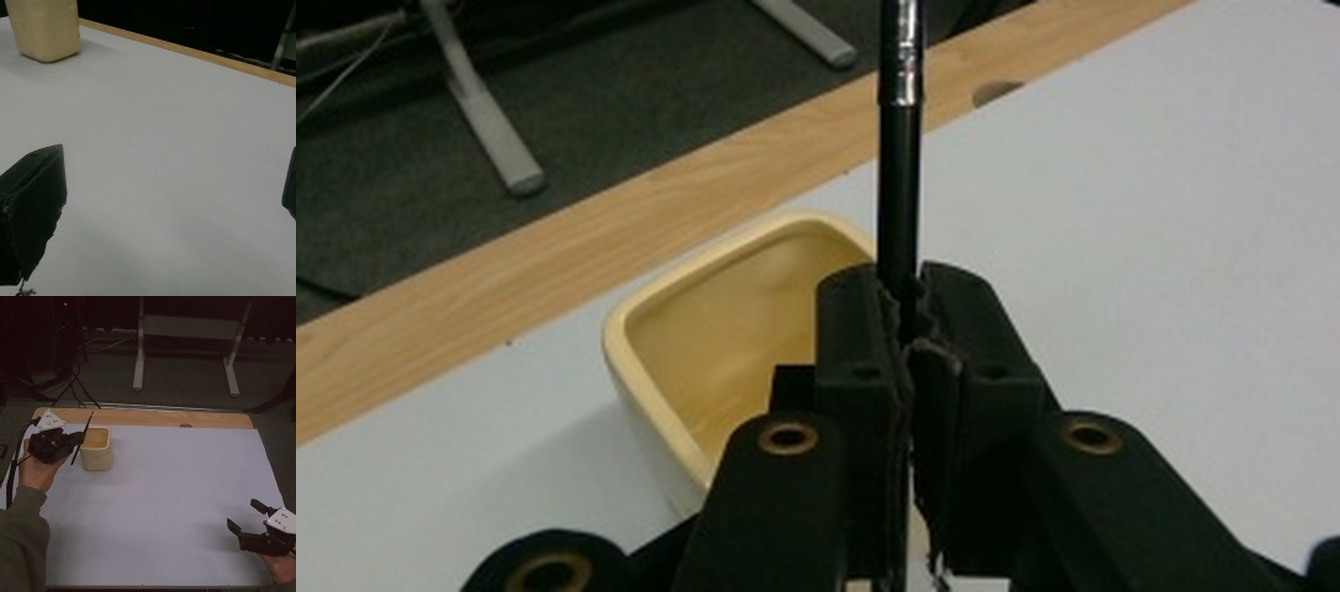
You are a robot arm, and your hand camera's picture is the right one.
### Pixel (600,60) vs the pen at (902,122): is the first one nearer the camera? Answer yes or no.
No

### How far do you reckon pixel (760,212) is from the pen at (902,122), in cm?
32.0 cm

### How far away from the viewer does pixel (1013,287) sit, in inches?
13.6 in

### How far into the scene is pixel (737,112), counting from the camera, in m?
1.539 m

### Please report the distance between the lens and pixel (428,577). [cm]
26.2 cm

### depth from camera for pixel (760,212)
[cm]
41.9 cm

